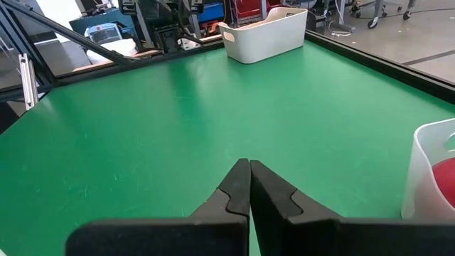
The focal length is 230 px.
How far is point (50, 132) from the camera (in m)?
0.430
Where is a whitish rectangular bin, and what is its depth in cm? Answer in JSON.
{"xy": [257, 41], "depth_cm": 51.2}
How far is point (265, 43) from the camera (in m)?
0.524
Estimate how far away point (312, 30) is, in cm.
65.6
